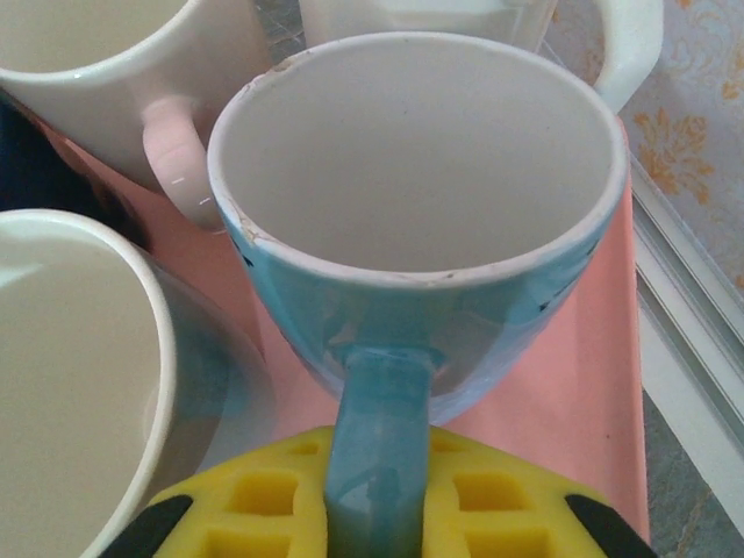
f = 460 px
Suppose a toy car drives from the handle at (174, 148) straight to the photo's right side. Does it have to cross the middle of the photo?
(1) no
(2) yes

2

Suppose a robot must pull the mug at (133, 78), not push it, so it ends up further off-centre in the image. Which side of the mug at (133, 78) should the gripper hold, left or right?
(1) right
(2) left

2

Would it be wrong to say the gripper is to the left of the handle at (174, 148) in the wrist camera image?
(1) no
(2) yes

2

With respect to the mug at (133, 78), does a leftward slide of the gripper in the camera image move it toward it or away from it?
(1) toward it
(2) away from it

1

